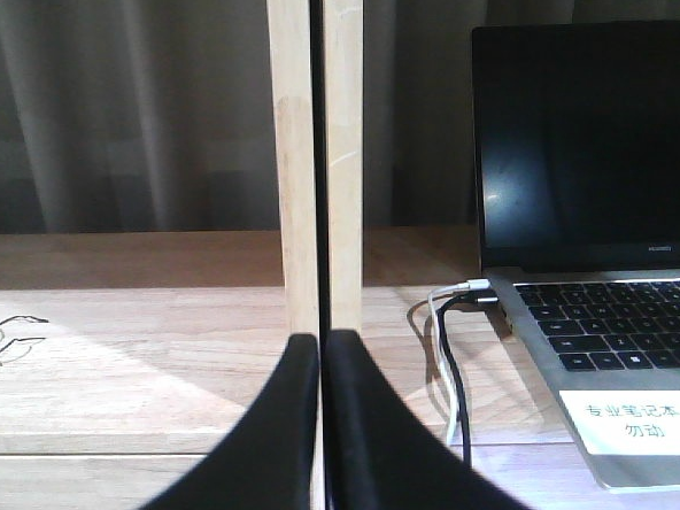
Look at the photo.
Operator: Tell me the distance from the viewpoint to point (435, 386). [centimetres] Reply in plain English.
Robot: 37.6 cm from the camera.
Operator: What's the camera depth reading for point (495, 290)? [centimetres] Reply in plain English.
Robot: Approximately 46.4 cm.
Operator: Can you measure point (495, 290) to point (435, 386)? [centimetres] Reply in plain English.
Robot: It comes to 12.2 cm.
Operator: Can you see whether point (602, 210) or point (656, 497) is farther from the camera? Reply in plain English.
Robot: Point (602, 210), it's more distant.
